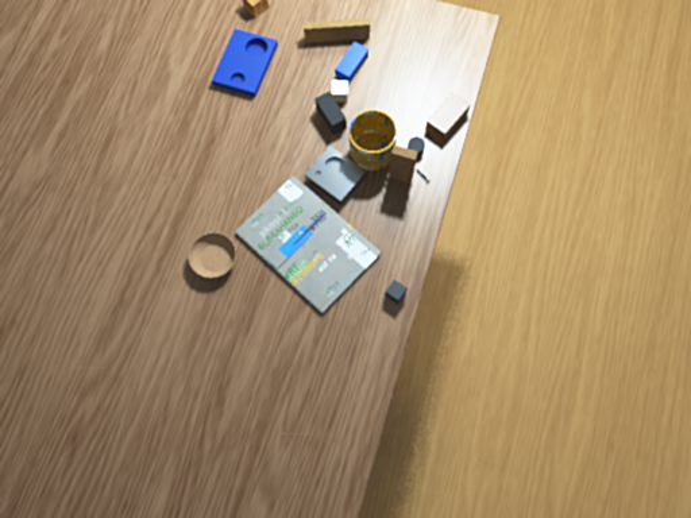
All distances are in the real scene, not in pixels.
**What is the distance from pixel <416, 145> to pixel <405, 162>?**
About 8.8 cm

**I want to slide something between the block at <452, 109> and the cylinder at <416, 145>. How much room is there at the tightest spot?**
About 2.9 cm

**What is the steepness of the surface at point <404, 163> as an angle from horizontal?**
About 89 deg

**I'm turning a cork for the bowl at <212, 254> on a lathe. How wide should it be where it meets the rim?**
About 8.1 cm

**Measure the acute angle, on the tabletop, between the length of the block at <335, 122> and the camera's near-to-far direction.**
About 27 deg

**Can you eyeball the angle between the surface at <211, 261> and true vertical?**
About 90 deg

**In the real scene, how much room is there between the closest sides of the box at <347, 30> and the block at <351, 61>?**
About 2.4 cm

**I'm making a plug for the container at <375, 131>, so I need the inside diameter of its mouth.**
About 8.1 cm

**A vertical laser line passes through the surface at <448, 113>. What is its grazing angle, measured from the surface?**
About 89 deg

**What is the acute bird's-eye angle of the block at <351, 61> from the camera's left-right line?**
About 58 deg

